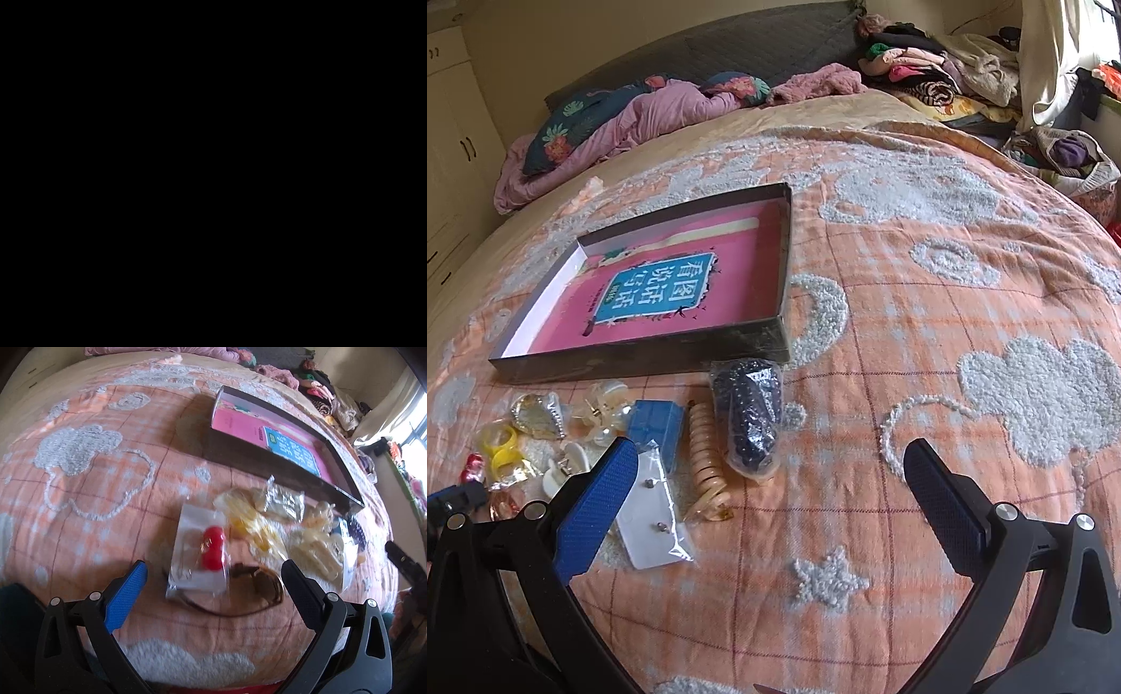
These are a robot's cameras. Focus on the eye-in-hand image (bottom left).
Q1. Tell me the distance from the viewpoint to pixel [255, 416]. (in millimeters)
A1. Approximately 293 millimeters.

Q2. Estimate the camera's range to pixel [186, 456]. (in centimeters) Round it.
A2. Approximately 17 centimeters.

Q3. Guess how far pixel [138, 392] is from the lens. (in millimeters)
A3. Approximately 216 millimeters.

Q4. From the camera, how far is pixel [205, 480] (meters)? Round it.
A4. Approximately 0.16 meters.

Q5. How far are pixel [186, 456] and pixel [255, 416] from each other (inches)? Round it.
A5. Approximately 9 inches.

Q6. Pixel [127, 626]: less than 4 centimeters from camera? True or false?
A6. False.

